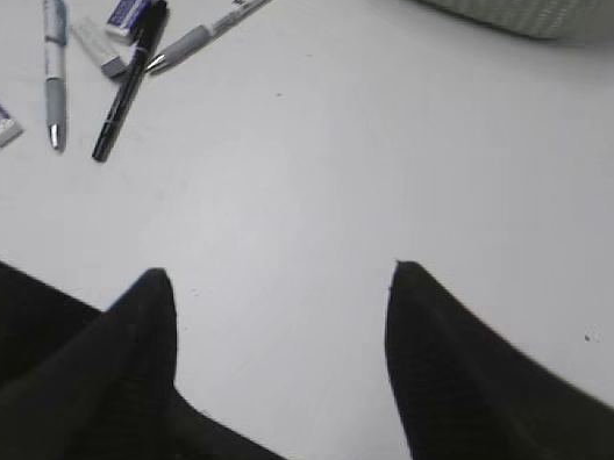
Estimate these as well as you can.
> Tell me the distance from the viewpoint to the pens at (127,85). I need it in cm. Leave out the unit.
38.3
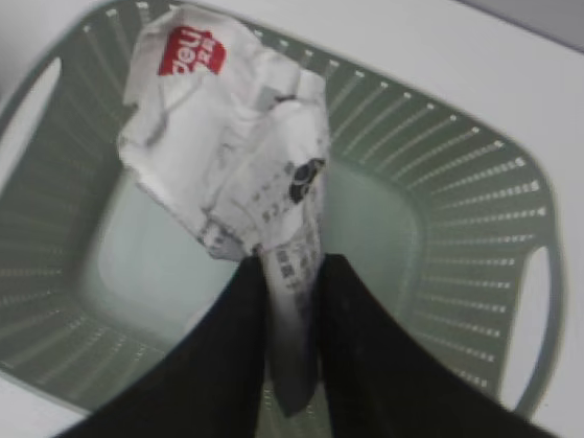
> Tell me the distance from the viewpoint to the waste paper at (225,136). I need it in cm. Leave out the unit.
10.4
